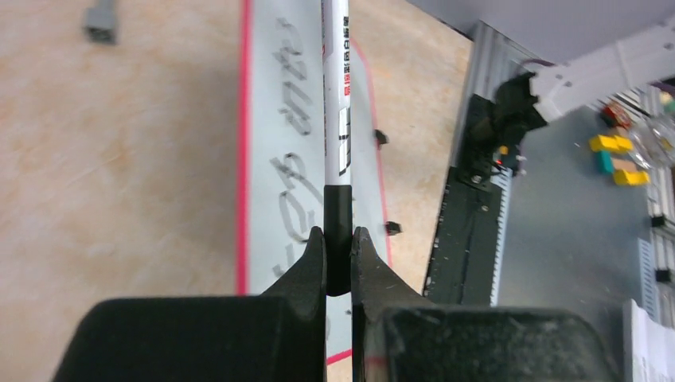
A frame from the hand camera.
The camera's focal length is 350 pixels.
Q1. the surface at <565, 106> or the surface at <507, 179> nearer to camera
A1. the surface at <565, 106>

Q2. The surface at <260, 319> closer than the surface at <474, 70>? (Y/N)
A2. Y

Q3. distance from the surface at <507, 179> to the surface at <565, 106>? No need to be exact.
A3. 19 cm

Q4. Say how far the surface at <552, 83> is from the surface at <474, 70>. No need to be exact.
A4. 25 cm

